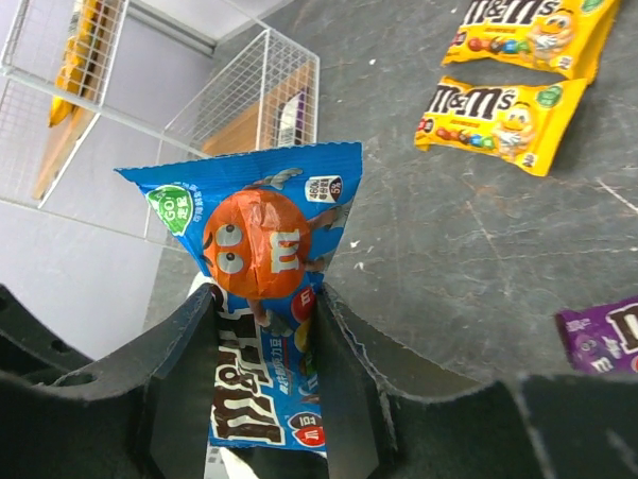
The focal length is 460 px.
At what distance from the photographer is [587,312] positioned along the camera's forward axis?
10.94 inches

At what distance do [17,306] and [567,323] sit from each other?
0.297m

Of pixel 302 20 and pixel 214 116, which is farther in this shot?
pixel 214 116

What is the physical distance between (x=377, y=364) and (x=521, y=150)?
0.293m

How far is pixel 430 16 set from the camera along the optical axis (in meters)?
0.454

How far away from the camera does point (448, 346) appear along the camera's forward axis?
0.355m

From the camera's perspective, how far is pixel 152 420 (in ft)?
0.198

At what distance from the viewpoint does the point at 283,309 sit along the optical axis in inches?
5.03

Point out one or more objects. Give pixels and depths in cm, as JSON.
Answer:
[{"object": "shelf", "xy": [61, 153], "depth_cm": 45.4}, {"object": "blue candy bag", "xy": [257, 227], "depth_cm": 11.8}]

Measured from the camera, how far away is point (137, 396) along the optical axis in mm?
58

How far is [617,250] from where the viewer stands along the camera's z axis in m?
0.290

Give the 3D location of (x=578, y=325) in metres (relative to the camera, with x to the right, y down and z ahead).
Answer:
(0.147, 0.049, 0.278)

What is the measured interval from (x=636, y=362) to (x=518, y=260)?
0.097 m

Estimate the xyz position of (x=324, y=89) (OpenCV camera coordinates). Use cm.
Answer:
(0.5, -18.2, 56.0)

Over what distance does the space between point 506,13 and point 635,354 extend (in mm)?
252

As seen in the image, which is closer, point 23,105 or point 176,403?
point 176,403

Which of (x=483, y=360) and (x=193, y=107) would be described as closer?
(x=483, y=360)

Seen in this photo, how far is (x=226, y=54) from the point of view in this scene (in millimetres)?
828
